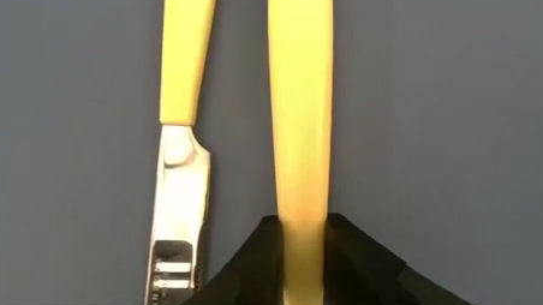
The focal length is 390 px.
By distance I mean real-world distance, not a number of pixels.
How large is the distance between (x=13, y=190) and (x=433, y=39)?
0.13 meters

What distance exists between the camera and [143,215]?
11.0 cm

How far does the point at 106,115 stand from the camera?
117 mm

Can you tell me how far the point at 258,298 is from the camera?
0.201 ft

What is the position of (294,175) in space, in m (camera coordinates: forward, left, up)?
(0.095, -0.006, -0.006)

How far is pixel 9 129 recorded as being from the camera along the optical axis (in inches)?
4.75

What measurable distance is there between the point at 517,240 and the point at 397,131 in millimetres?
40

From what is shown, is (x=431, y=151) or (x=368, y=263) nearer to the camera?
(x=368, y=263)

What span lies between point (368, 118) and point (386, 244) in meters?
0.03

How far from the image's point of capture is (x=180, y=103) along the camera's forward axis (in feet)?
0.35

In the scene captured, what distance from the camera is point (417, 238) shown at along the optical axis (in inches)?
3.92

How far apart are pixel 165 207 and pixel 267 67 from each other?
0.05 m

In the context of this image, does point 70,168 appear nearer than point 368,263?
No

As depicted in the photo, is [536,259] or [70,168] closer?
[536,259]

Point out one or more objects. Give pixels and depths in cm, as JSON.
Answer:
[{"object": "yellow handle", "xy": [299, 124], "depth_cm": 9.4}]

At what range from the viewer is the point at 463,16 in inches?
4.28

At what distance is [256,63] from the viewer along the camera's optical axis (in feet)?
0.36

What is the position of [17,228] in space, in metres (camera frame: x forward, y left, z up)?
(0.114, 0.077, -0.023)
